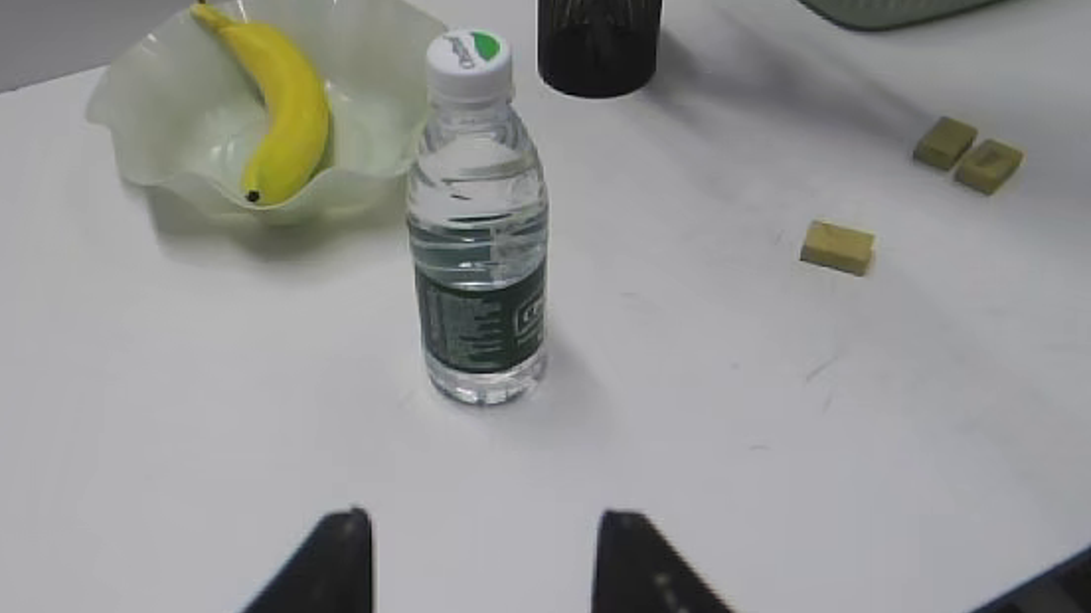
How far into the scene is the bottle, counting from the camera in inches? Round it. 14
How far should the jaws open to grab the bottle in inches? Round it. 2
